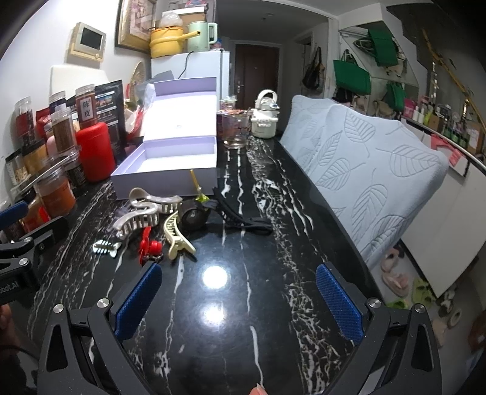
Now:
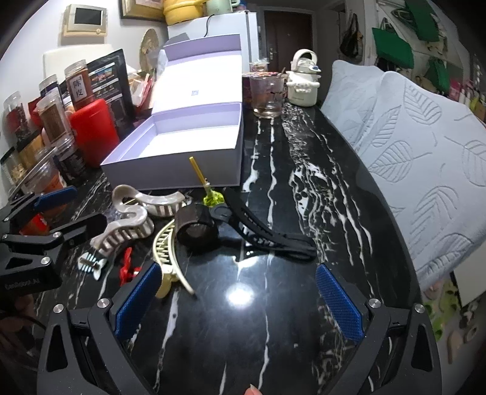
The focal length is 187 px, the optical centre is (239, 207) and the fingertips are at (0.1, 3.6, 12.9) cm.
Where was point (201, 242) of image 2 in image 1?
[195, 227]
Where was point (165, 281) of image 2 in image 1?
[174, 248]
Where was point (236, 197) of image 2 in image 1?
[220, 193]
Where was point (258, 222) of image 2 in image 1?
[233, 211]
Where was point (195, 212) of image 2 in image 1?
[194, 203]
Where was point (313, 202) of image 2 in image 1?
[269, 202]
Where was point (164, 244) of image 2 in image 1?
[171, 225]
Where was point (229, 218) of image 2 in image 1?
[215, 207]
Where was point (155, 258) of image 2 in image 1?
[167, 233]
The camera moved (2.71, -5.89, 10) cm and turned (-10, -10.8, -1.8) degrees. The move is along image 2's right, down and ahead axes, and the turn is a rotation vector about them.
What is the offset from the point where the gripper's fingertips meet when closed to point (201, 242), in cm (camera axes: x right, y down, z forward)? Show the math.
Match in image 1: (195, 227)
Lens distortion: small
With the camera's turn undone = (195, 227) rotated by (10, 10.8, 1.8) degrees = (231, 193)
Shift in y = 193 - 242 = -49 px
Pixels from centre = 193 - 207 = -14 px
Depth = (focal length * move down - pixels from centre * move ahead) / shift = (187 * (-5.89) - (-14) * 10) / (-49) = (-1101.43 - (-140)) / (-49) = -961.43 / (-49) = 19.6 cm
Right of the camera = (x - centre x) * depth / focal length = (201 - 239) * 19.6 / 187 = -4.0 cm
Down from the camera = (y - centre y) * depth / focal length = (242 - 207) * 19.6 / 187 = 3.7 cm
Offset = (right, down, depth) - fingertips = (-4.0, 3.7, 19.6) - (0.1, 3.6, 12.9) = (-4.1, 0.1, 6.7) cm
Between the fingers? no
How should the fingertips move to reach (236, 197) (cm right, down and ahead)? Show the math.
Match in image 1: (220, 193)
Lens distortion: small
With the camera's turn undone = (220, 193) rotated by (10, 10.8, 1.8) degrees = (256, 159)
Shift in y = 159 - 197 = -38 px
Pixels from centre = 159 - 207 = -48 px
Depth = (focal length * move down - pixels from centre * move ahead) / shift = (187 * (-5.89) - (-48) * 10) / (-38) = (-1101.43 - (-480)) / (-38) = -621.43 / (-38) = 16.4 cm
Right of the camera = (x - centre x) * depth / focal length = (236 - 239) * 16.4 / 187 = -0.3 cm
Down from the camera = (y - centre y) * depth / focal length = (197 - 207) * 16.4 / 187 = -0.9 cm
Offset = (right, down, depth) - fingertips = (-0.3, -0.9, 16.4) - (0.1, 3.6, 12.9) = (-0.4, -4.5, 3.5) cm
Between the fingers? no
